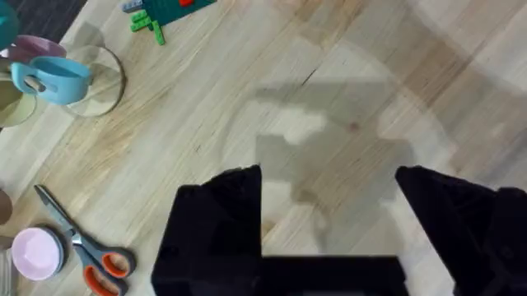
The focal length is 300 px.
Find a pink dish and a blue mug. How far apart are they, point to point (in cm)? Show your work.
Pink dish: at (35, 251), depth ~ 44.9 cm
Blue mug: at (62, 74), depth ~ 32.2 cm
Gap across the image ~ 26.4 cm
Depth gap = 44.9 - 32.2 = 12.7 cm
Straight-line distance = sqrt(gap across the image**2 + depth gap**2) = sqrt(26.4**2 + 12.7**2) = 29.3 cm
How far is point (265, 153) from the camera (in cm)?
39.4
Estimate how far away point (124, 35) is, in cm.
42.1
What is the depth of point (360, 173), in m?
0.375
